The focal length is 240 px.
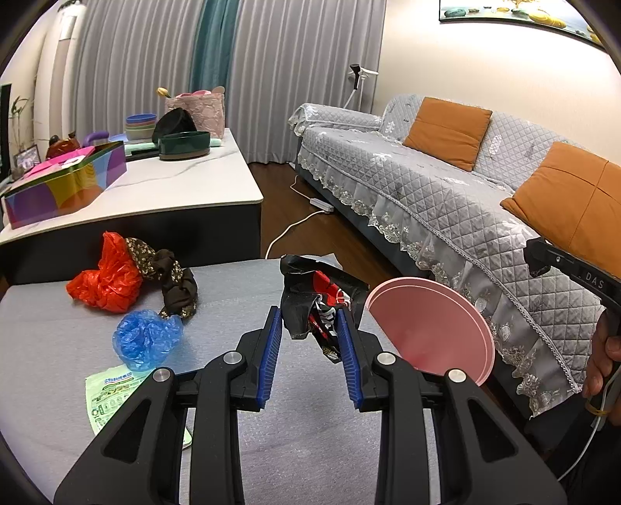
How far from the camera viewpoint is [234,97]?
1658 mm

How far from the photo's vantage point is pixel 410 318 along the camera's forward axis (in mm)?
466

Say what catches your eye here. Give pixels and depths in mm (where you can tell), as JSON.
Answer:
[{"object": "grey-covered table", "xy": [303, 447], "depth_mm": 156}, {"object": "white coffee table", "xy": [175, 183], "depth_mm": 348}, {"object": "pink bin", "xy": [431, 326], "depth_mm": 451}, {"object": "blue plastic bag", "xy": [148, 338], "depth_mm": 191}, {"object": "green packet", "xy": [113, 392]}, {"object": "brown floral cloth", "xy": [171, 280], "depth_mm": 249}]

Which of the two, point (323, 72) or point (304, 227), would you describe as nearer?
point (304, 227)

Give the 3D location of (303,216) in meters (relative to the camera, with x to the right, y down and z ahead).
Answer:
(-0.040, -0.195, 1.248)

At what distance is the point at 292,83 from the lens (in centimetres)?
174.5

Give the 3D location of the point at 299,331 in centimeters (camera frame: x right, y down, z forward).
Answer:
(-0.6, 4.1, 11.9)

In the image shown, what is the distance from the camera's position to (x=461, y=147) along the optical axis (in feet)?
3.288

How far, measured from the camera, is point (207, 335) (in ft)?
0.792

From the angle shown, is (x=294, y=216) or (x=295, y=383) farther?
(x=294, y=216)

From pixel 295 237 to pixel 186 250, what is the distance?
29.80 inches

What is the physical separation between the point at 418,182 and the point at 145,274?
748mm

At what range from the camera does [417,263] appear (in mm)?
706

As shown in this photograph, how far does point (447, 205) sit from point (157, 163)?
2.548 ft

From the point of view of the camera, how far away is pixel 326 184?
4.171 feet

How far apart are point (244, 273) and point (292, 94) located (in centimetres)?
207.3

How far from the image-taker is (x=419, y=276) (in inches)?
29.08

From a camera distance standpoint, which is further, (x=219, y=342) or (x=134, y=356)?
(x=219, y=342)
